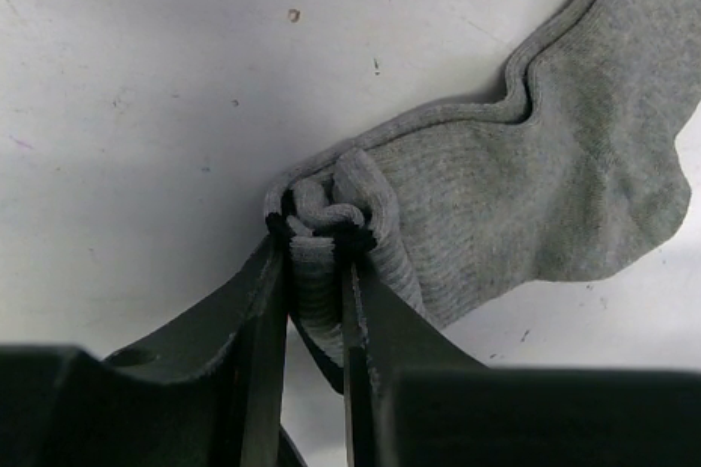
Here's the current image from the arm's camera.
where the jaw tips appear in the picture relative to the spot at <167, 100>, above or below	below
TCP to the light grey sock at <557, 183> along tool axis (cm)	4
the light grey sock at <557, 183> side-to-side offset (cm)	right 7
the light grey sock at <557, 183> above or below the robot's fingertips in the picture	above
